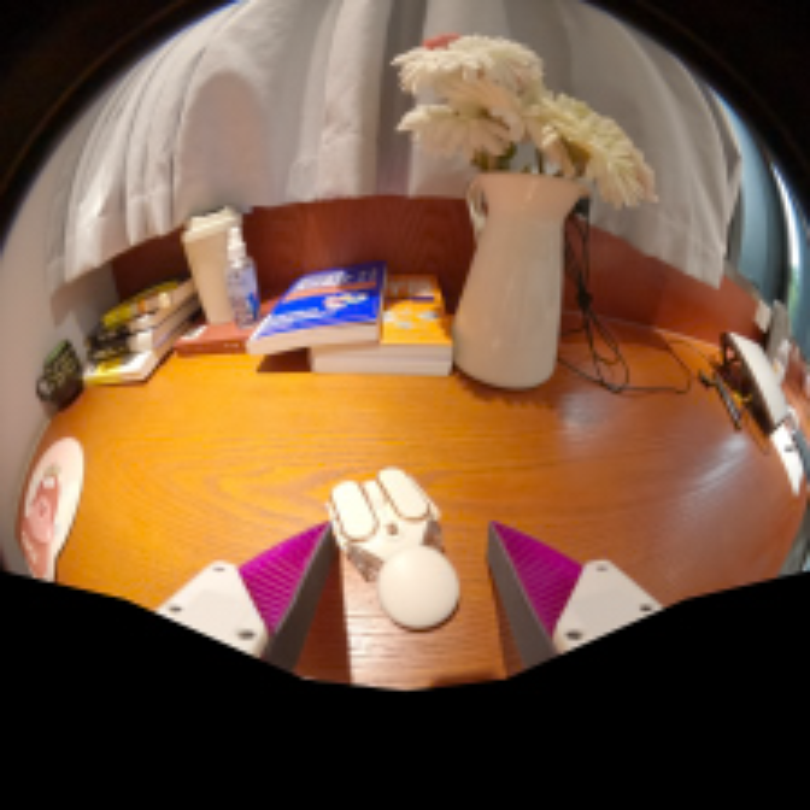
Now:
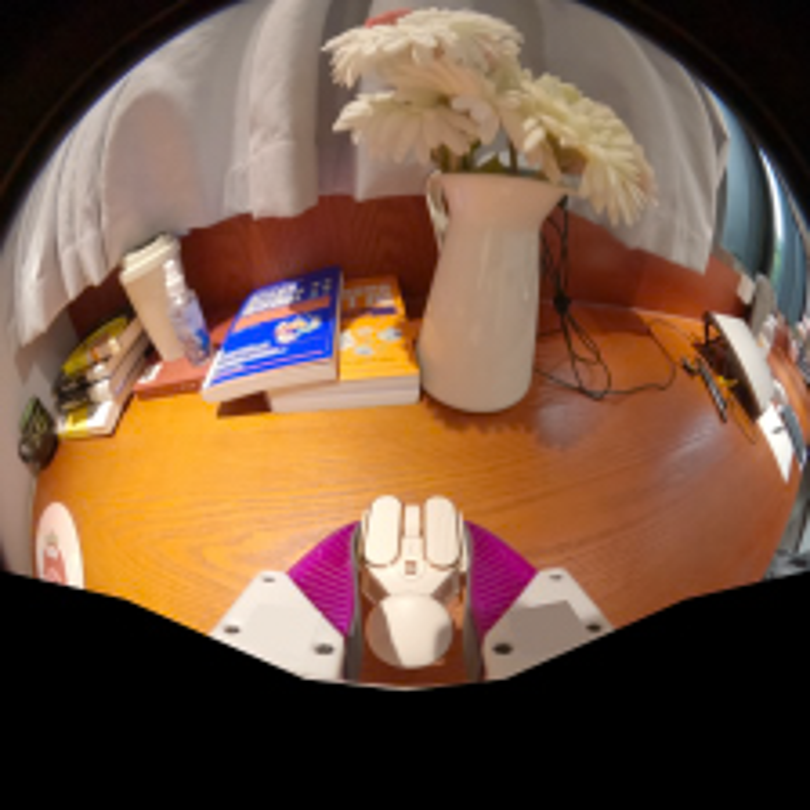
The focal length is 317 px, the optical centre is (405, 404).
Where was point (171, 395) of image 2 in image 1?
[212, 354]
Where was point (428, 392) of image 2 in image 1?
[460, 367]
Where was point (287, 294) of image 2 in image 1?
[336, 278]
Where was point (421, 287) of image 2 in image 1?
[458, 289]
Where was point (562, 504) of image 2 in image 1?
[582, 472]
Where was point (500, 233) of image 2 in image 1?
[529, 221]
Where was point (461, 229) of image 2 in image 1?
[495, 220]
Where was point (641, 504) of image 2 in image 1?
[659, 485]
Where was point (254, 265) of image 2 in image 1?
[307, 253]
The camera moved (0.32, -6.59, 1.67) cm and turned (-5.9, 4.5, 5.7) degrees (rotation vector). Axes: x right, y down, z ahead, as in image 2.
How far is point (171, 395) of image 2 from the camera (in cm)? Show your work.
In image 1: (212, 354)
Lens distortion: too large to triangulate
Depth by eye ≈ 32.5 cm
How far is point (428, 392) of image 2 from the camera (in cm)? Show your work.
In image 1: (460, 367)
Lens distortion: small
Without the rotation = (460, 367) rotated by (5.9, -4.5, -5.7) degrees = (430, 330)
Parallax in y = 330 - 392 = -62 px
Pixels from centre = 330 - 404 = -74 px
Depth = (focal length × move down - pixels from centre × move ahead) / parallax = (317 × (-6.59) - (-74) × 1.67) / (-62) = (-2089.03 - (-123.58)) / (-62) = -1965.45 / (-62) = 31.7 cm
